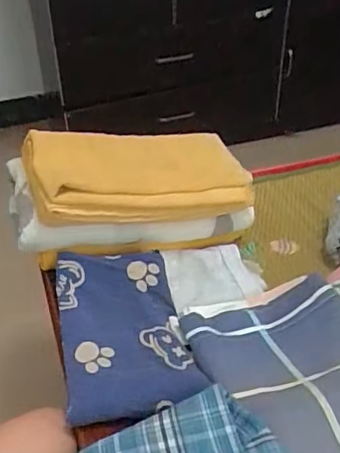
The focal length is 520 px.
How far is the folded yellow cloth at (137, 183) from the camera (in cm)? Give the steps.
Endpoints: (26, 177), (251, 177)
Physical size ≈ 32.9 cm
Apparent size = 251 - 26 = 225 px
Distance from the camera = focal length * physical size / apparent size = 520 * 32.9 / 225 = 76.0 cm
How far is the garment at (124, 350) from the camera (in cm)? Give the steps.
Endpoints: (133, 254), (133, 418)
Physical size ≈ 20.3 cm
Apparent size = 418 - 254 = 164 px
Distance from the camera = focal length * physical size / apparent size = 520 * 20.3 / 164 = 64.4 cm
